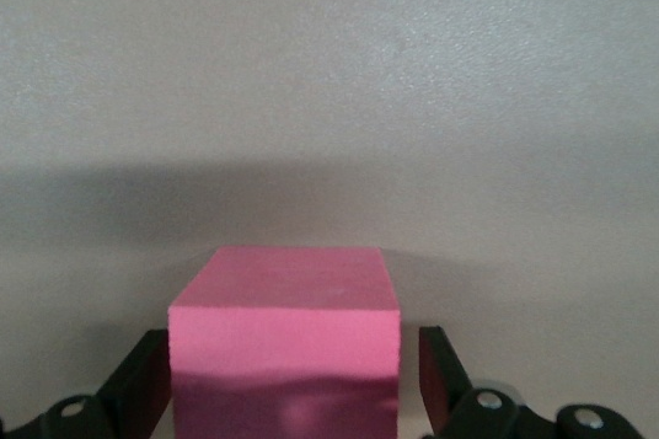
Question: In the tool frame, where vertically is the pink block located at (284, 335) compared with the gripper's line of pointing, in metres? Number only. Count up as positive.
Answer: +0.025

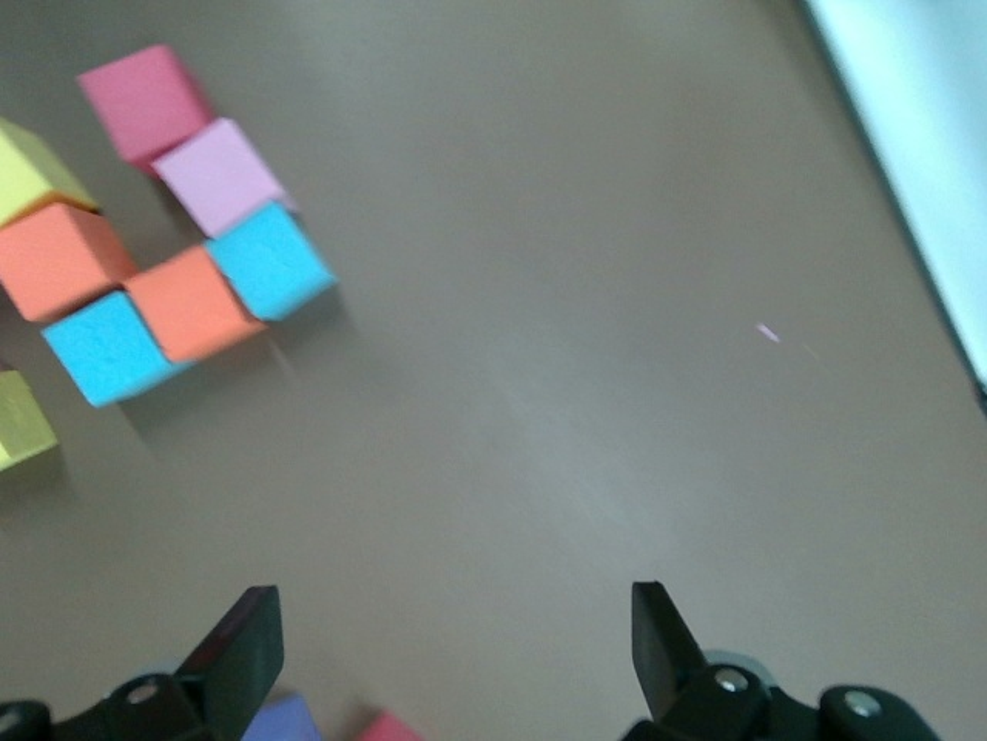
Question: In the tool frame, where vertically is the yellow block located at (36, 178) compared with the gripper's line of pointing, in metres? Number only. Count up as positive.
Answer: +0.161

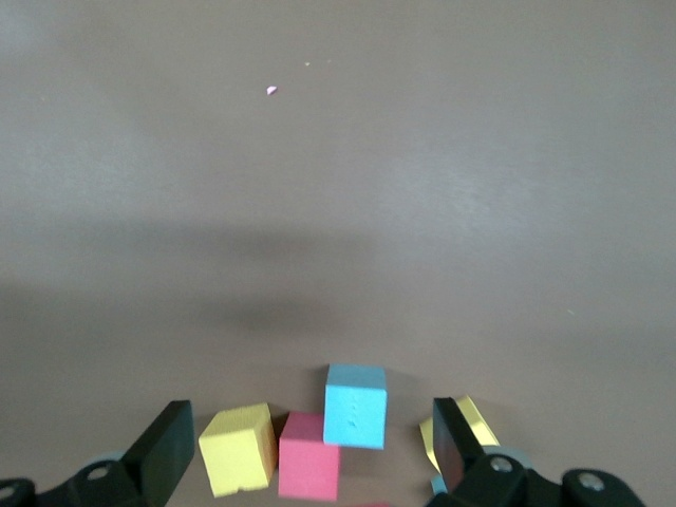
Question: In the tool frame, where vertically is the red block located at (308, 459) compared with the gripper's line of pointing, in metres? Number only. Positive means up.
Answer: -0.167

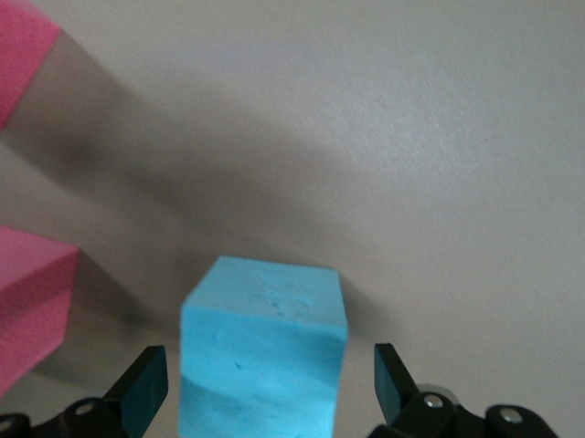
Question: In the tool frame, where vertically is the pink block located at (37, 265) compared with the gripper's line of pointing, in metres? Number only. Use signs: + is up.
Answer: +0.040

